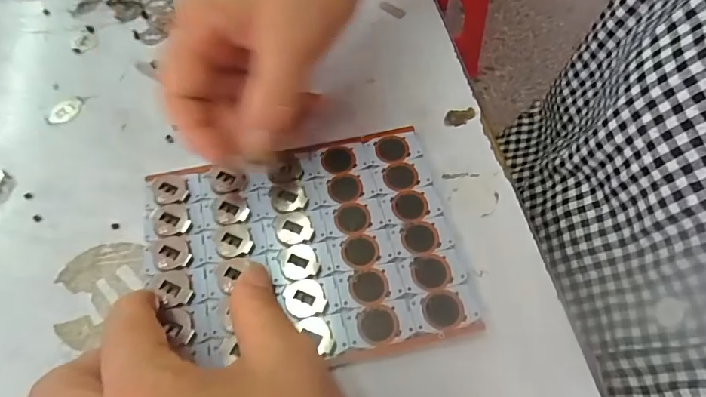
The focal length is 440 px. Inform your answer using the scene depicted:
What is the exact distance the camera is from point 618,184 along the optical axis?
21.1 cm

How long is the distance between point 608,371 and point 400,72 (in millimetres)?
198

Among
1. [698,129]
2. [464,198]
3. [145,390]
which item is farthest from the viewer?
[464,198]

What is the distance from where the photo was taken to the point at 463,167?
24.1 centimetres

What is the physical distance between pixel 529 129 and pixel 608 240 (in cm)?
13.0

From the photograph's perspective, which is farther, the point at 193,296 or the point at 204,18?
the point at 193,296

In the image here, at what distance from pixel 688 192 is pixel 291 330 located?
0.17 m

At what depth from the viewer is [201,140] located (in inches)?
7.72

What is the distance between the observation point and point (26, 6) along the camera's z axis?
0.30m

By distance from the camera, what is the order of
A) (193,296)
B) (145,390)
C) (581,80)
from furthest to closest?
(581,80) → (193,296) → (145,390)

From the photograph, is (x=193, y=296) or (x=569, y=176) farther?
(x=569, y=176)

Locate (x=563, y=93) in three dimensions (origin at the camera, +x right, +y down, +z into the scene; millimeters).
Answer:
(136, -68, 284)

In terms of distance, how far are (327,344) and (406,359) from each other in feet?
0.12

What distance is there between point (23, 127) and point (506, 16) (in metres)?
1.38

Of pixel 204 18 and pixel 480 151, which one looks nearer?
pixel 204 18

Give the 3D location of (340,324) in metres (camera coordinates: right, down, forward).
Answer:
(-0.006, 0.057, 0.198)

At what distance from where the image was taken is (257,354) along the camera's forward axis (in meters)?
0.15

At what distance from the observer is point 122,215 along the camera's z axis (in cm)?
22.8

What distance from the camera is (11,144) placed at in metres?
0.25

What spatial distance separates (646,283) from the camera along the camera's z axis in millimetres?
199

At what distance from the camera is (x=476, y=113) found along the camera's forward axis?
10.13 inches

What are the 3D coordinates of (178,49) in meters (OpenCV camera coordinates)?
(-0.073, -0.063, 0.184)

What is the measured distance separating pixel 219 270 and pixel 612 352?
0.627ft
